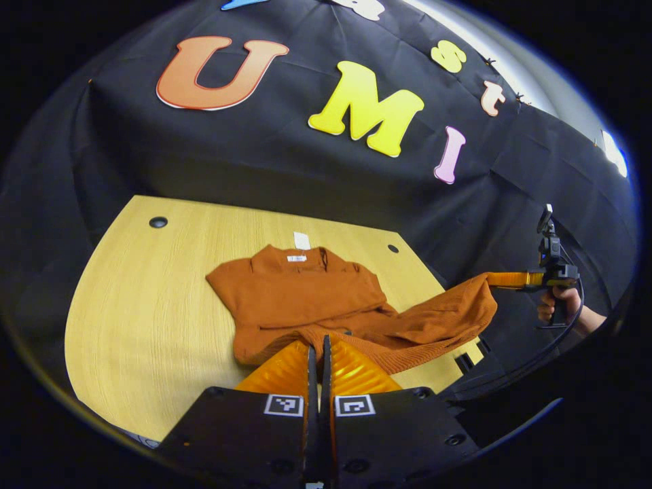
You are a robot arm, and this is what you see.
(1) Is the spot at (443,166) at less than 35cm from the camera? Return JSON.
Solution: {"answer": false}
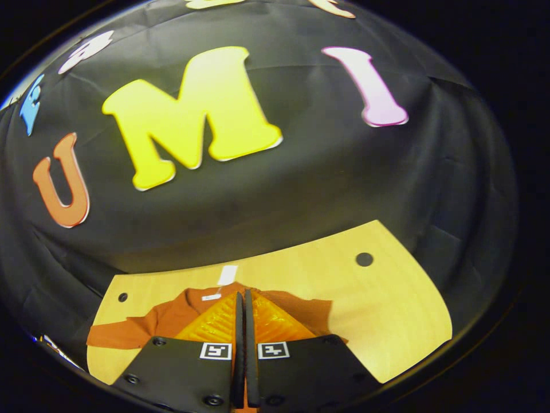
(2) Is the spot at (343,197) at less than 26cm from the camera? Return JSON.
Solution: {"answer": false}
